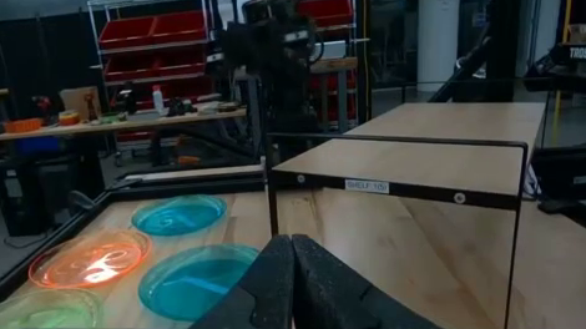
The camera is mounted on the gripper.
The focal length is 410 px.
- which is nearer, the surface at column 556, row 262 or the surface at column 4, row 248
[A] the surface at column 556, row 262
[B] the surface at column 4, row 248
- A
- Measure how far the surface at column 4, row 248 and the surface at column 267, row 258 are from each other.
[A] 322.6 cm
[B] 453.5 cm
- A
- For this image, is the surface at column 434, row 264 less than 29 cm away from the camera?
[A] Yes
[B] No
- B
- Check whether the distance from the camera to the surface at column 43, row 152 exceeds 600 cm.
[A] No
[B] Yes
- A
